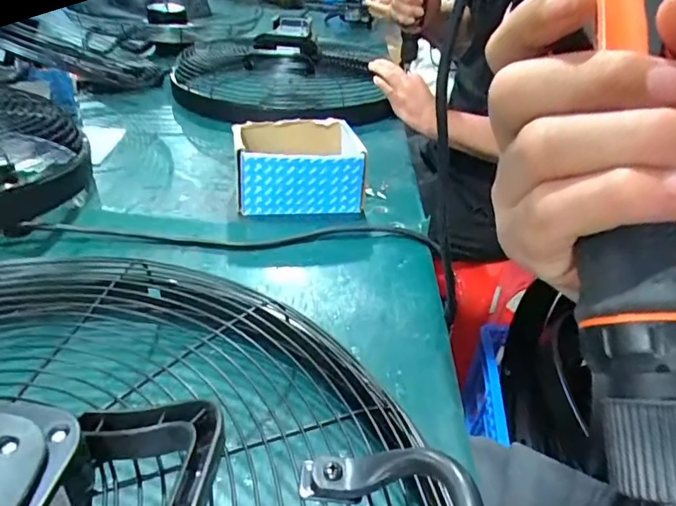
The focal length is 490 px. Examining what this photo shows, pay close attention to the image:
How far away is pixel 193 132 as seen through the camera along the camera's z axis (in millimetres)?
738

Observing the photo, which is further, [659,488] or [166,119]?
[166,119]

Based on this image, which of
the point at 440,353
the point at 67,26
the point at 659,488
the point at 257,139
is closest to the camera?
the point at 659,488

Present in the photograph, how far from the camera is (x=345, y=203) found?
0.535m

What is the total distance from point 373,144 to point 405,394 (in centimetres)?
51.2

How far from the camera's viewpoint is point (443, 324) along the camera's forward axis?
1.318 feet

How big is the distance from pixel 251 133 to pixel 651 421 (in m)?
0.524

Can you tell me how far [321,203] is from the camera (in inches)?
20.80

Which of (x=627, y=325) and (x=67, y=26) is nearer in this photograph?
(x=627, y=325)

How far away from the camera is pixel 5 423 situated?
0.561ft

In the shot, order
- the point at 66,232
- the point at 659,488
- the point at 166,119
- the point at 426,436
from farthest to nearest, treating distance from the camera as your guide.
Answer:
the point at 166,119, the point at 66,232, the point at 426,436, the point at 659,488

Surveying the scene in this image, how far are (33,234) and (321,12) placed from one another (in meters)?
1.179

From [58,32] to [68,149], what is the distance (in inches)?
27.58

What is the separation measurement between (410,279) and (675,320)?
31.9cm

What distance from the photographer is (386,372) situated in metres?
0.354

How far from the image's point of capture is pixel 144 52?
1.105 m

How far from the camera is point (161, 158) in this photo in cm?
63.8

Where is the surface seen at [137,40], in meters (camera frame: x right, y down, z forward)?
(-0.421, -0.448, 1.038)

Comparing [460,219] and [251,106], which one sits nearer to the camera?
[251,106]

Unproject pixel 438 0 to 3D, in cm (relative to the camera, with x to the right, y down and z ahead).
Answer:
(16.5, -41.1, 80.3)

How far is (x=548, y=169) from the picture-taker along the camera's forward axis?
0.498 feet

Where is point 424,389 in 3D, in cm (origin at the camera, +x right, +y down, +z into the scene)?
(6.1, 9.6, 34.5)

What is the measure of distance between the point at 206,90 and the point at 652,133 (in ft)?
2.634
